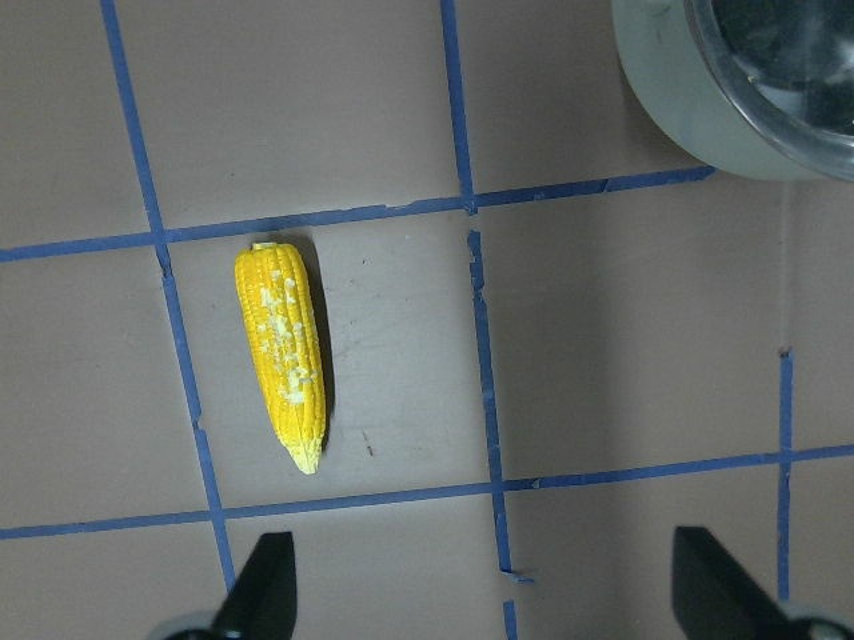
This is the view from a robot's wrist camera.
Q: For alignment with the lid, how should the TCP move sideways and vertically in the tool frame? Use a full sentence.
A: Depth aside, aligning with the lid needs a move of 0.212 m to the right and 0.202 m up.
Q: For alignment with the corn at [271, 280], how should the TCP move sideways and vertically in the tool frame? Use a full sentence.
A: Depth aside, aligning with the corn needs a move of 0.126 m to the left and 0.055 m up.
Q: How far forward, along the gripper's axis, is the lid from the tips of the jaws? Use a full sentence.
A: Ignoring sideways offset, the lid is ahead of the fingertips along the approach axis by 0.268 m.
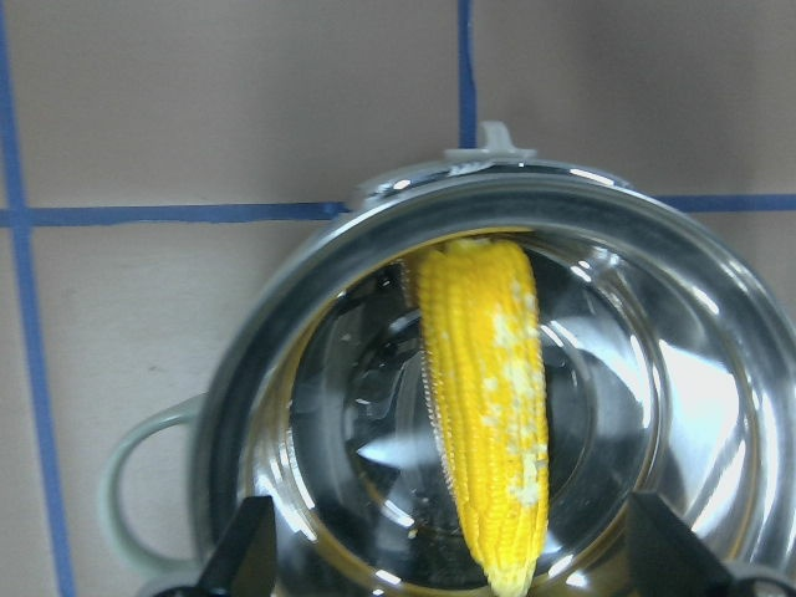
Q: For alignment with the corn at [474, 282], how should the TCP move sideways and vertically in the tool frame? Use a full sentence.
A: Depth aside, aligning with the corn needs a move of 0.019 m to the right and 0.055 m up.
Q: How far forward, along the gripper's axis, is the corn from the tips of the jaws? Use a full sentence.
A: Ignoring sideways offset, the corn is ahead of the fingertips along the approach axis by 0.097 m.
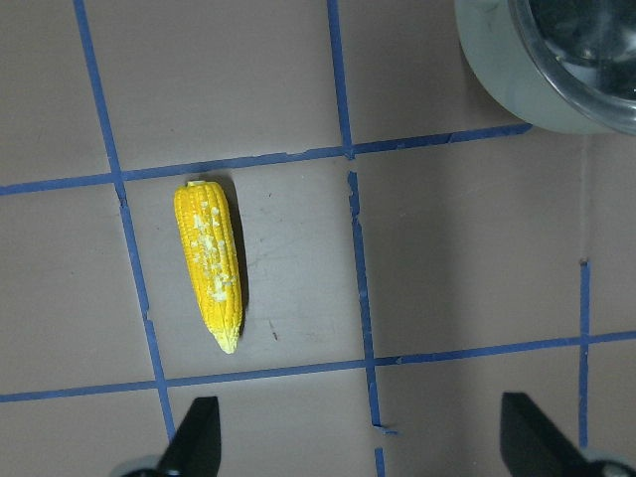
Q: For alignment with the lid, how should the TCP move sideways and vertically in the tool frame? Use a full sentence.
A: Depth aside, aligning with the lid needs a move of 0.211 m to the right and 0.202 m up.
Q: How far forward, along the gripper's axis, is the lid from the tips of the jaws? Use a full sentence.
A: Ignoring sideways offset, the lid is ahead of the fingertips along the approach axis by 0.266 m.
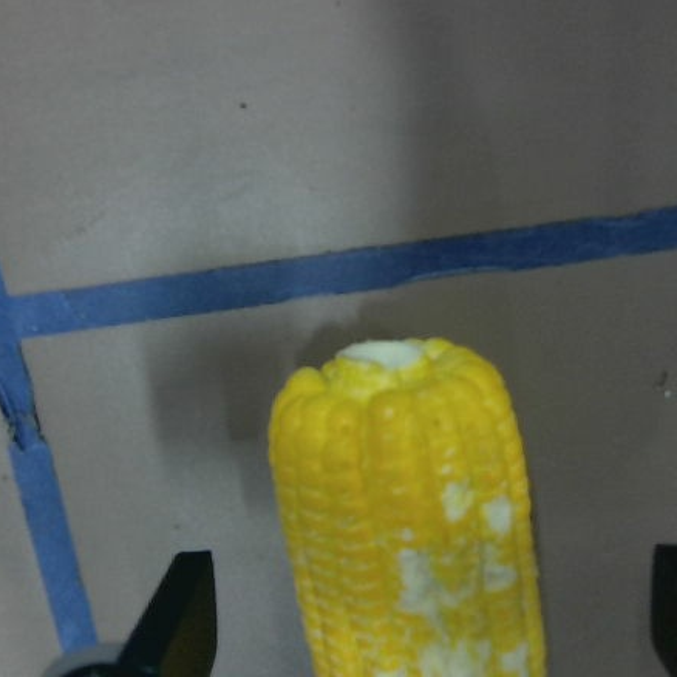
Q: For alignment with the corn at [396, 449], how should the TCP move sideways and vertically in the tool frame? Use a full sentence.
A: Depth aside, aligning with the corn needs a move of 0.008 m to the left and 0.036 m up.
